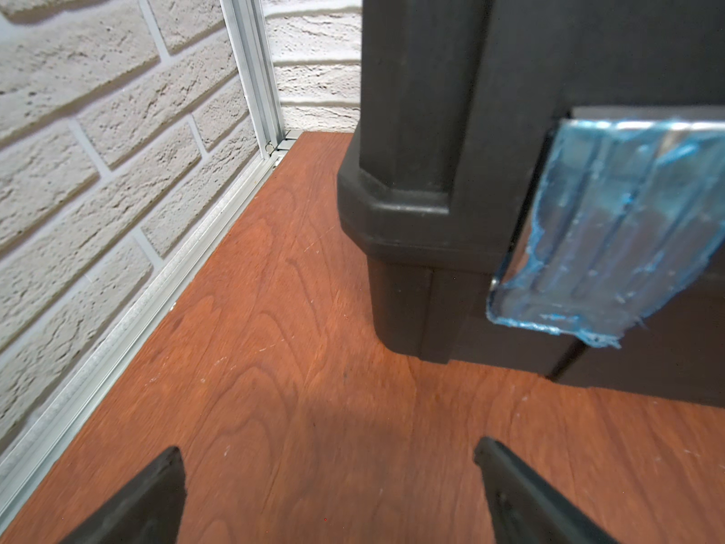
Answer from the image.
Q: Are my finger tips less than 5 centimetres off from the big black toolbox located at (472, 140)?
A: No
